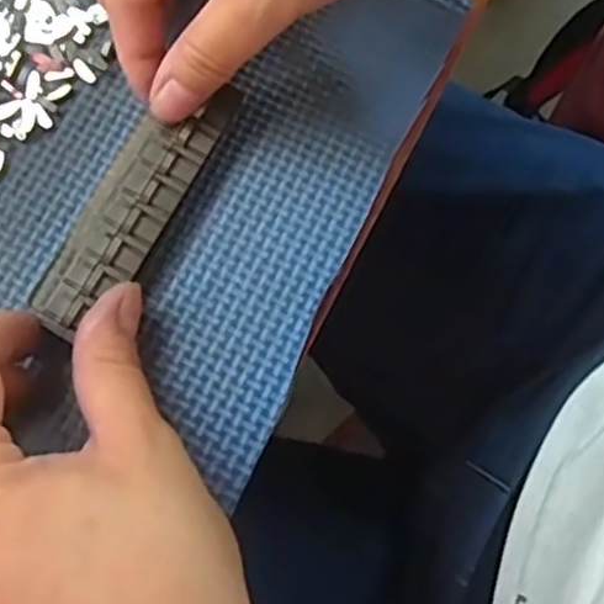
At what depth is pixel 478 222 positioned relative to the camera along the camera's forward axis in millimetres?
407

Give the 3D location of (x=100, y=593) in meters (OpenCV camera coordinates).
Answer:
(-0.045, 0.063, 0.186)

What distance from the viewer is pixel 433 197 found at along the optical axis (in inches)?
16.14

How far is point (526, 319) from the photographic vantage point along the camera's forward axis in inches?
15.87

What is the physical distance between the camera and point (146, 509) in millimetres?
198

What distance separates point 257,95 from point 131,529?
0.501 ft

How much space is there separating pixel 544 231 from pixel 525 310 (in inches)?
1.50

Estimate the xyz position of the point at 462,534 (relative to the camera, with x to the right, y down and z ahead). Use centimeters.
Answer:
(6.3, 9.2, 35.5)

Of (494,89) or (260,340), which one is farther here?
(494,89)

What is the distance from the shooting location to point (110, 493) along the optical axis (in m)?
0.198

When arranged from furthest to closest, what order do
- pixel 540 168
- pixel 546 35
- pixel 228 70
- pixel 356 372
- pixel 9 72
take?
pixel 546 35 → pixel 356 372 → pixel 540 168 → pixel 9 72 → pixel 228 70

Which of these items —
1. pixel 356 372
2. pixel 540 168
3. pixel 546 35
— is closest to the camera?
pixel 540 168

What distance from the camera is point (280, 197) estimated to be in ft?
0.893

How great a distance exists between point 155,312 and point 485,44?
656 mm

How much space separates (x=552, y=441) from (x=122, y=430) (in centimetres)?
18.6

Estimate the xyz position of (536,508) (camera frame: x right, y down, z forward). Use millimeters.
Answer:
(82, 71, 314)

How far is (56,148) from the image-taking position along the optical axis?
0.887ft

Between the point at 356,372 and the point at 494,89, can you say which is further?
the point at 494,89

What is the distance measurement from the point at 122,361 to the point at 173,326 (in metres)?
0.029

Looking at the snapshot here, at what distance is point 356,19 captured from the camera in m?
0.288

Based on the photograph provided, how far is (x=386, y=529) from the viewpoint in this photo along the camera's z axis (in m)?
0.403

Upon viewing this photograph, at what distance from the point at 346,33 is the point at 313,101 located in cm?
2.9

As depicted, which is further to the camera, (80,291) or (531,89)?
(531,89)
